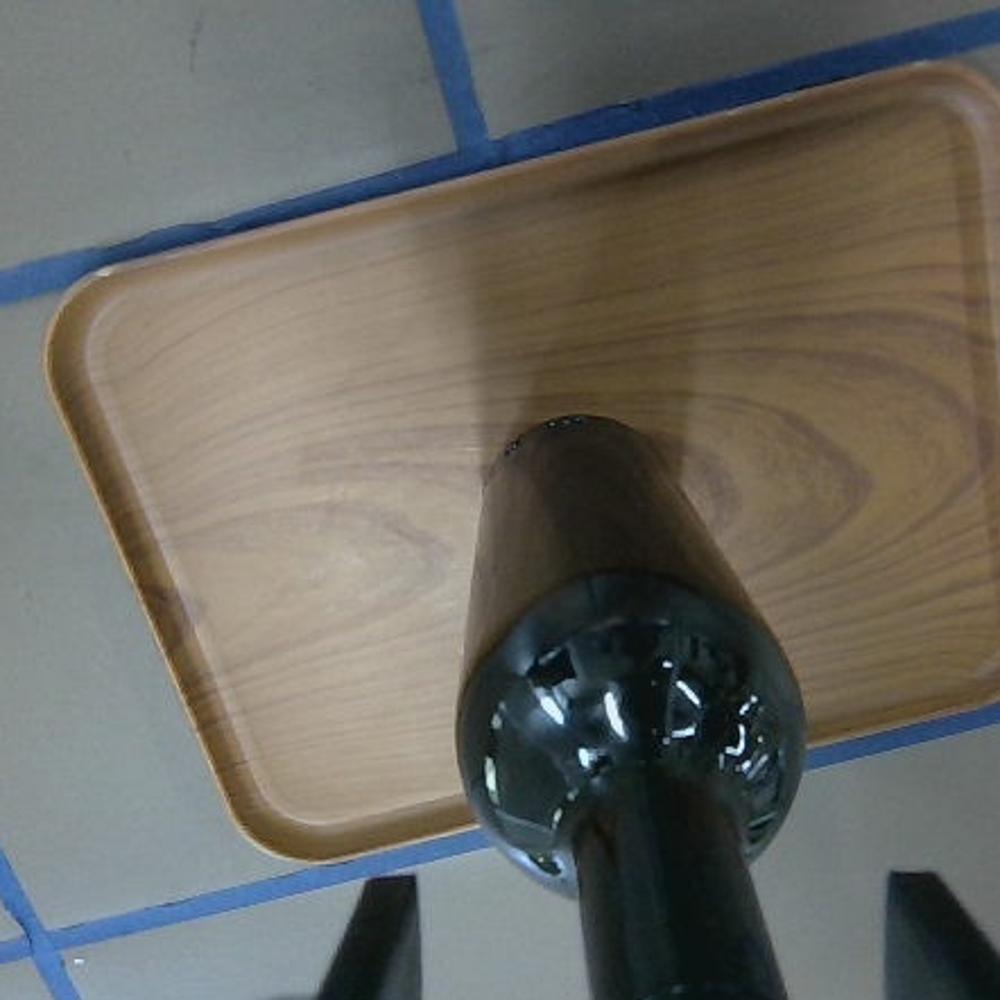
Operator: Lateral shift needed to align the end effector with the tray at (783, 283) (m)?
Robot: The lateral shift required before the jaws line up with the tray at (783, 283) is 0.056 metres to the right.
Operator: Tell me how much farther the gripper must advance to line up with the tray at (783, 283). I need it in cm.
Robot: Only counting the approach direction, the tray at (783, 283) is forward of the fingertip plane by 19.3 centimetres.
